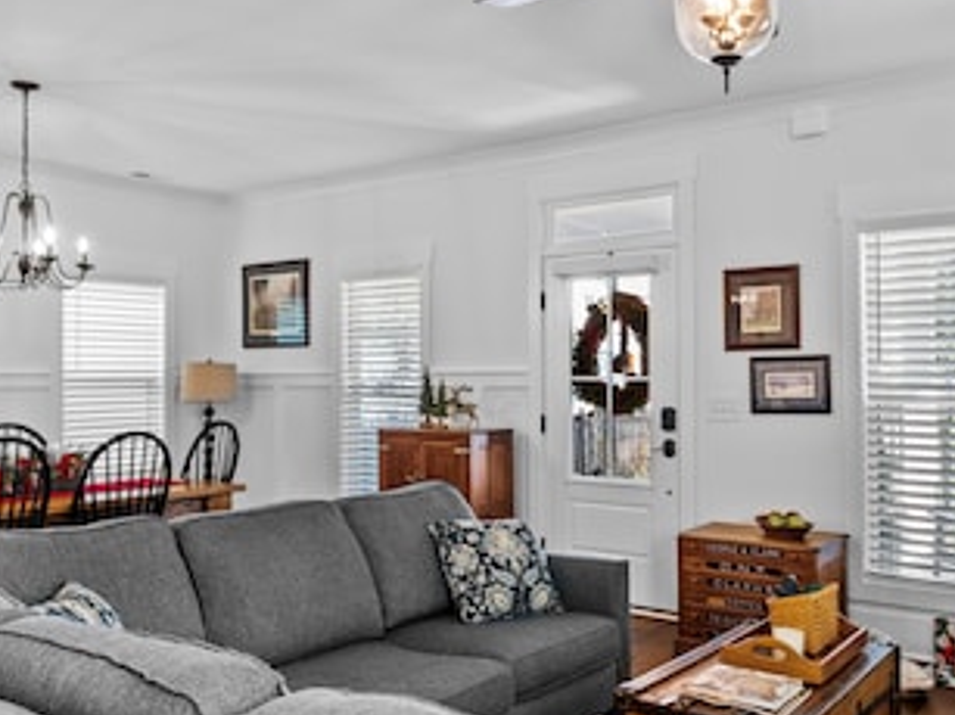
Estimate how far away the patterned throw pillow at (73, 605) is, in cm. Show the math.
Opposite edges: (34, 604), (124, 626)
Physical size ≈ 21.2 cm
Size in pixels = sqrt((124 - 34)^2 + (626 - 604)^2) = 93 px
Focal length ≈ 990 px
Depth = focal length * physical size / size in pixels = 990 * 21.2 / 93 = 225.7 cm
